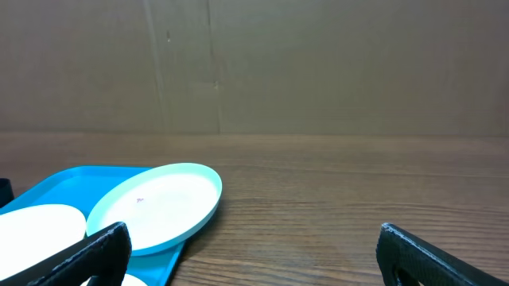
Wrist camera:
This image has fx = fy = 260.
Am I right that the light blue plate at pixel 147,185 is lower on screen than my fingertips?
No.
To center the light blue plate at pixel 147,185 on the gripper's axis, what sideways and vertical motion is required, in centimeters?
It's 17.4 cm to the left and 17.0 cm down in the gripper's frame.
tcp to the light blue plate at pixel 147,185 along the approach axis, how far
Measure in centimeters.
Estimated 28.3 cm.
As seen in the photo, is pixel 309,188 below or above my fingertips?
In the photo, pixel 309,188 is above the fingertips.
